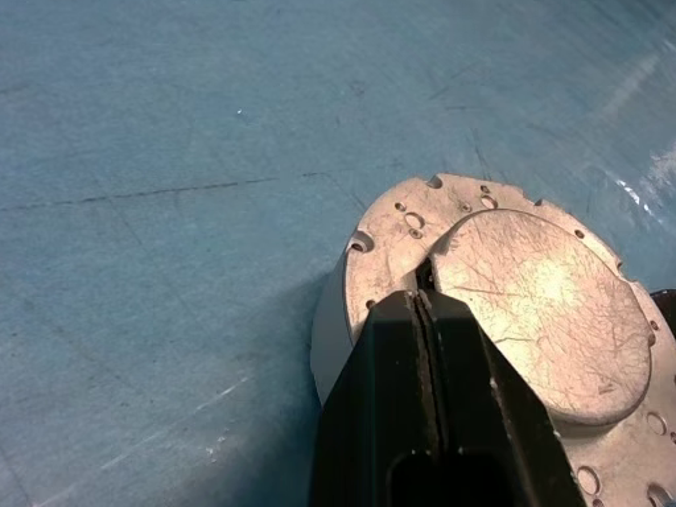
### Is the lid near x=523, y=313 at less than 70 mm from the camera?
No.

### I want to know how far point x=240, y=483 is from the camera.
~118 mm.

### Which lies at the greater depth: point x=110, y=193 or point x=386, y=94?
Point x=386, y=94.

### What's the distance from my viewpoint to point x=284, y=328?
~145 mm.

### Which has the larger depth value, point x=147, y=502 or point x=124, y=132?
Point x=124, y=132.

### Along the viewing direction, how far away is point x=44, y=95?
~163 mm.

